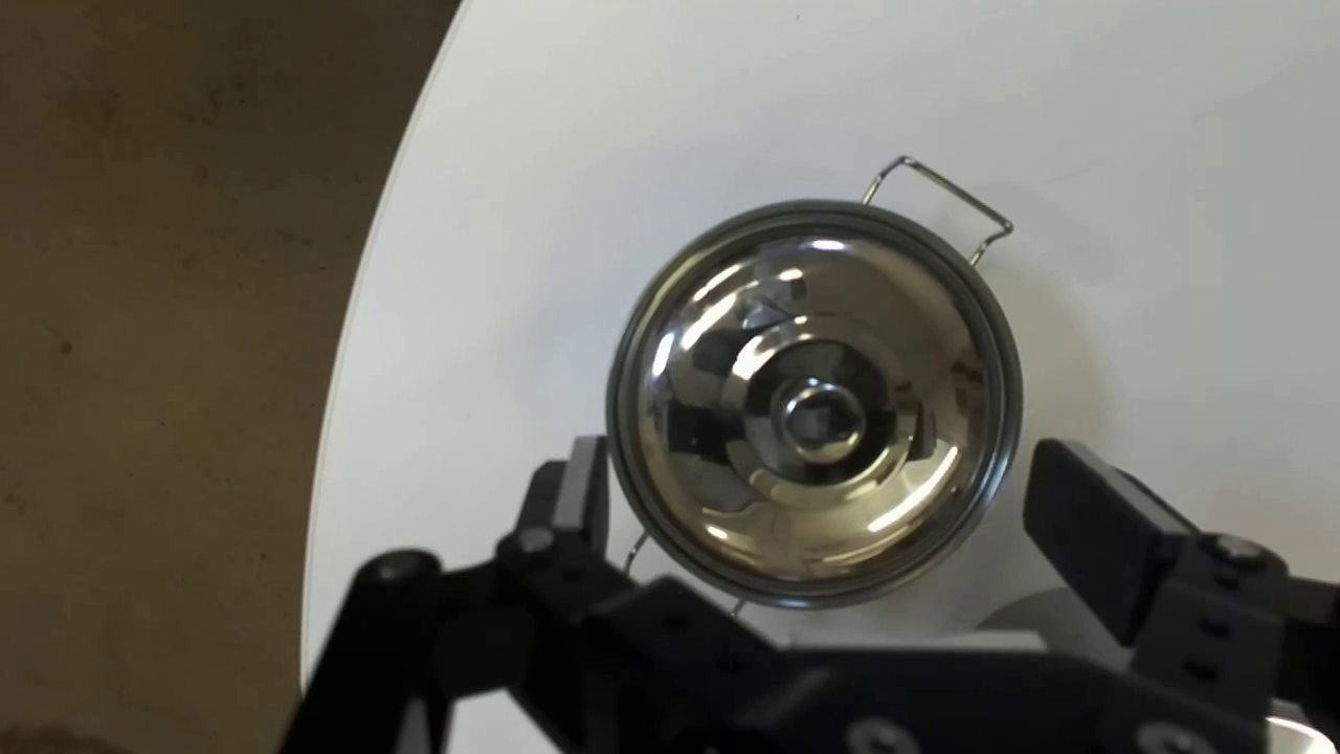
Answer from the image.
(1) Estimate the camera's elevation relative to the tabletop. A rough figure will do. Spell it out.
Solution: twenty-three centimetres
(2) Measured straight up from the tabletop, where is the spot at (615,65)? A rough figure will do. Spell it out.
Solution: zero centimetres
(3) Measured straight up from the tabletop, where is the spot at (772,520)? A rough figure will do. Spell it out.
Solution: four centimetres
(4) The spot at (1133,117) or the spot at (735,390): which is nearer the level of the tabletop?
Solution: the spot at (1133,117)
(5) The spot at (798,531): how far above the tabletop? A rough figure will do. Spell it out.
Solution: four centimetres
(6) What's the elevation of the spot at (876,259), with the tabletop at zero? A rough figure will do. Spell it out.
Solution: four centimetres
